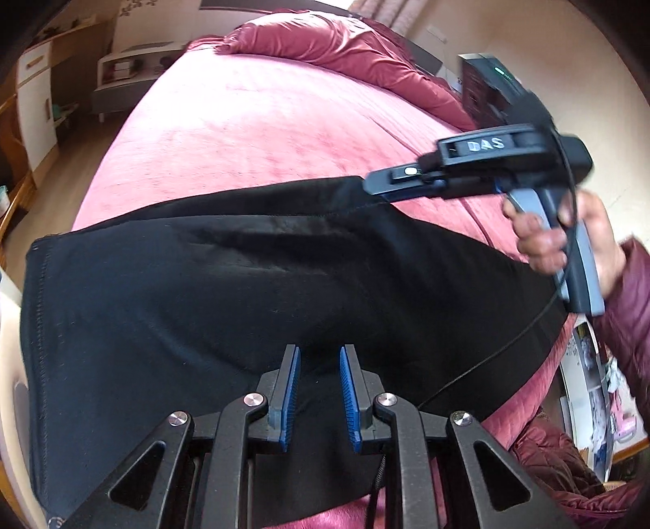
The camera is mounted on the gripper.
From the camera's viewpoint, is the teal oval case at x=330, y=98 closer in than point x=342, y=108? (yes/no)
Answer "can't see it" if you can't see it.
can't see it

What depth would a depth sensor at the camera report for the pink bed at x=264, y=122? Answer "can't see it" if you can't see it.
30.8 centimeters

